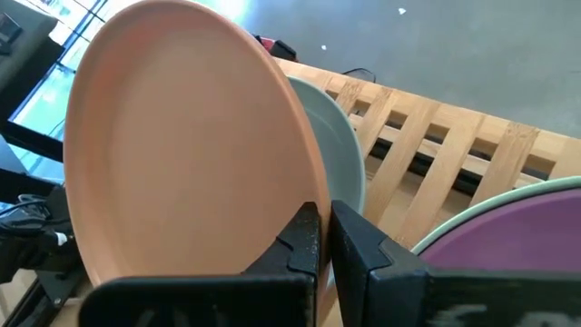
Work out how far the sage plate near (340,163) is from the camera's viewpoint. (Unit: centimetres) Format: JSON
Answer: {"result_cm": 18.7}
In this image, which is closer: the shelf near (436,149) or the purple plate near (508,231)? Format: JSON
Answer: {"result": "purple plate"}
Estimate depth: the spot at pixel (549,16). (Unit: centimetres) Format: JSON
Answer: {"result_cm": 120.9}
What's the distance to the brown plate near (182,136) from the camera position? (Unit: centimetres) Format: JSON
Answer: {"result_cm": 15.4}
